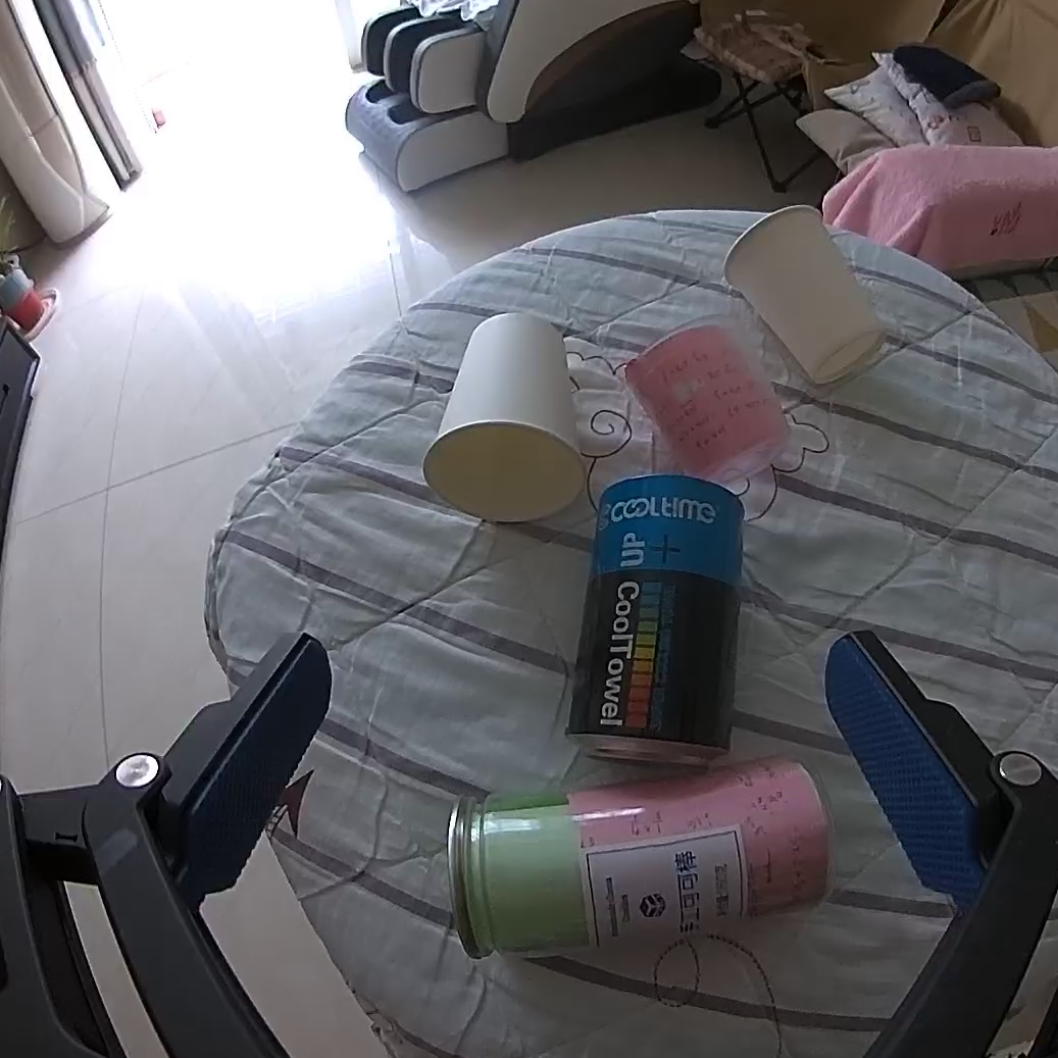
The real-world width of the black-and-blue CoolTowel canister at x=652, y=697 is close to 0.060 m.
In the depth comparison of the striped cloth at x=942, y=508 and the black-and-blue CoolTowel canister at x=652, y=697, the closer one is the black-and-blue CoolTowel canister.
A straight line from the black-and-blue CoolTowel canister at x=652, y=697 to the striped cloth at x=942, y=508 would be 0.209 m long.
